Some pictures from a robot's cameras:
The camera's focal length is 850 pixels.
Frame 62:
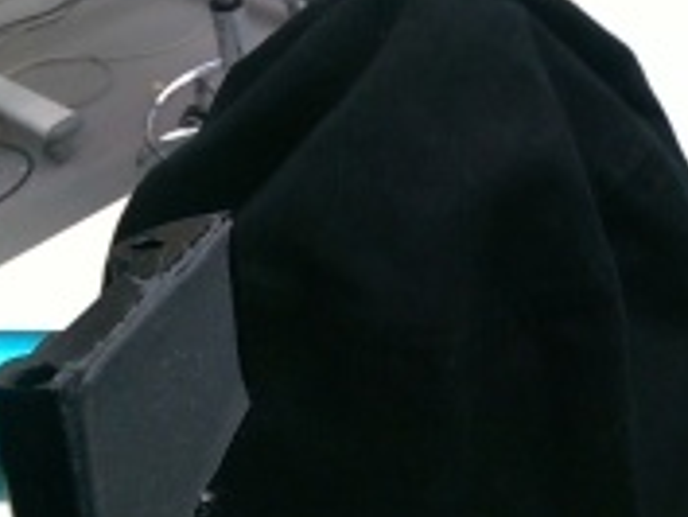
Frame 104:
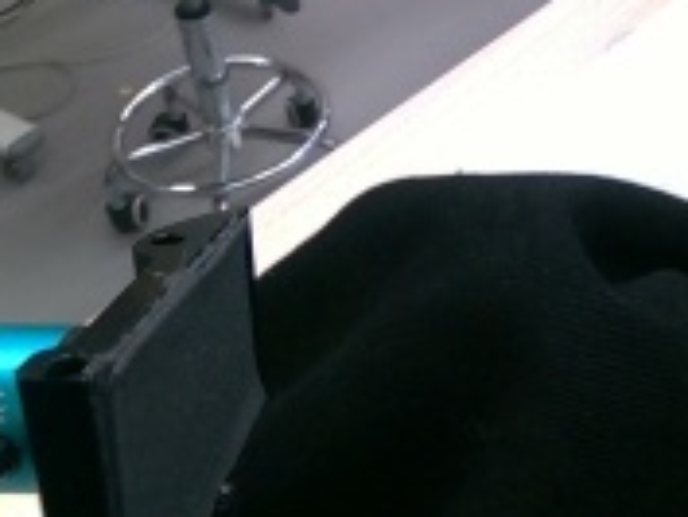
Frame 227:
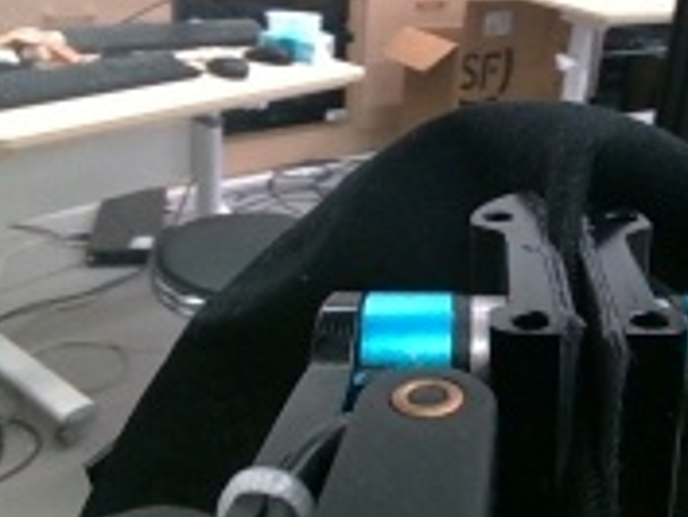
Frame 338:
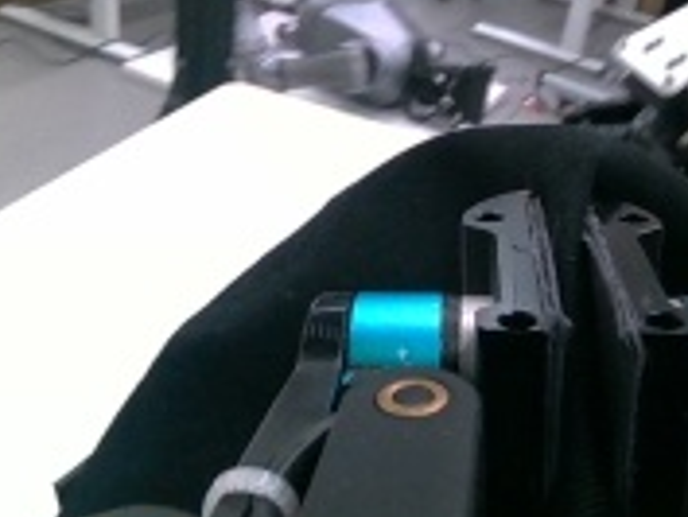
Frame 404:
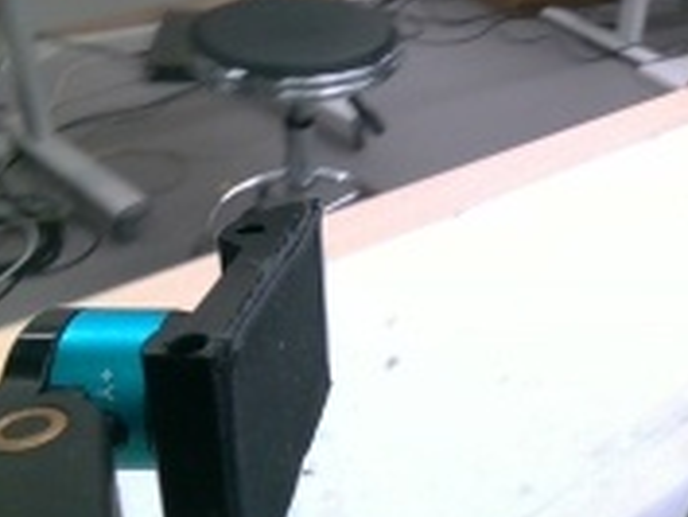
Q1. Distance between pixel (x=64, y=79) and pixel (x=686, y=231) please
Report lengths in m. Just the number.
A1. 2.020

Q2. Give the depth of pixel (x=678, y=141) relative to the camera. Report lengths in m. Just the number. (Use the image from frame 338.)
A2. 0.448

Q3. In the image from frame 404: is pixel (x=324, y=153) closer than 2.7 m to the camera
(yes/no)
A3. Yes

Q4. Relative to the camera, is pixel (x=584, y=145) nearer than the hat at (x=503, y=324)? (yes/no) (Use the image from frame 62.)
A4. No

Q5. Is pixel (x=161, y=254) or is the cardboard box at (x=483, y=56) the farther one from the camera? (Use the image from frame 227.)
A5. cardboard box at (x=483, y=56)

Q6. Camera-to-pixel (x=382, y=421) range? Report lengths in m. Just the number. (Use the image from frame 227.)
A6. 0.068

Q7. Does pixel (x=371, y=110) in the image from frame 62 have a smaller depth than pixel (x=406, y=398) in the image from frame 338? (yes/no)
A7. No

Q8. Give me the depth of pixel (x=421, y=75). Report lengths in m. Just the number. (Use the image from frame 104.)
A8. 1.536

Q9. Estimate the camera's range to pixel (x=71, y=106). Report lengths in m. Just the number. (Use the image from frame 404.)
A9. 2.144

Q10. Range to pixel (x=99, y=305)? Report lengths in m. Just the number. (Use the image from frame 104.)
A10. 1.240

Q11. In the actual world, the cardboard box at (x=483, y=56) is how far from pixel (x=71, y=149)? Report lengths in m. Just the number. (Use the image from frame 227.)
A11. 1.422

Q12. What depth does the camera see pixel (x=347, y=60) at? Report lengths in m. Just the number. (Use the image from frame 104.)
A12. 1.598

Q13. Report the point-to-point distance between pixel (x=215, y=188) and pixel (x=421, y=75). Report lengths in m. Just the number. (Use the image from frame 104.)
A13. 0.475

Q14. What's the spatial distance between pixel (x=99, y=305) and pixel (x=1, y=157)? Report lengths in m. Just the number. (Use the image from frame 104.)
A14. 0.356

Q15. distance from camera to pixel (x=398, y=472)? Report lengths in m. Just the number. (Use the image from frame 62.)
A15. 0.171

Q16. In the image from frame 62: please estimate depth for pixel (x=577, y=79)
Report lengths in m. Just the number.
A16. 0.199

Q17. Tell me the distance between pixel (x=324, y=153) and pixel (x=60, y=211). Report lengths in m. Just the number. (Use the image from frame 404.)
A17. 0.570

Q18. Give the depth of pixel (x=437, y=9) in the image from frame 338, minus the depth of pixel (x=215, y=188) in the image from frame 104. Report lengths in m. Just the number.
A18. 1.928

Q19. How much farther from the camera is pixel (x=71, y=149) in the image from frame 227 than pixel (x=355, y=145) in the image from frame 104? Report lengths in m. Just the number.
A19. 1.503

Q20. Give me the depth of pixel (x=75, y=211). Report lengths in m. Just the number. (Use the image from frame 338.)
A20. 0.667

